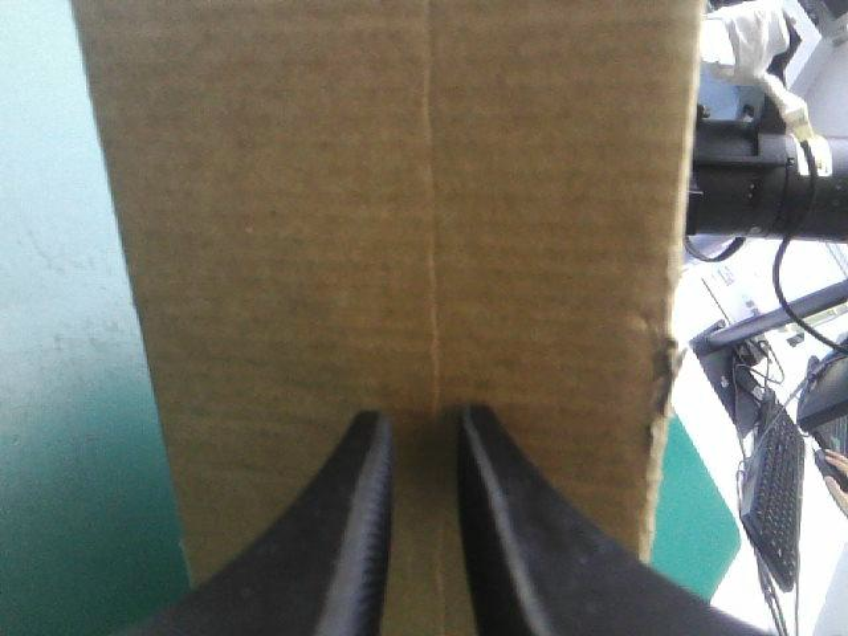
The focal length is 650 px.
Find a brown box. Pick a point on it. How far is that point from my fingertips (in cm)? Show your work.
Where the fingertips would meet: at (427, 457), depth ≈ 12.0 cm
Brown box: at (404, 208), depth ≈ 11.4 cm
Forward = object depth - fingertip depth = 11.4 - 12.0 = -0.6 cm
Right of the fingertips ≈ -0.4 cm
Down from the fingertips ≈ -4.5 cm
Distance = sqrt(forward^2 + right^2 + down^2) = sqrt((-0.6)^2 + (-0.4)^2 + (-4.5)^2) = 4.6 cm
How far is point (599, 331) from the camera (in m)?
0.11
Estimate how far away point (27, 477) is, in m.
0.34
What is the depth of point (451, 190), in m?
0.11
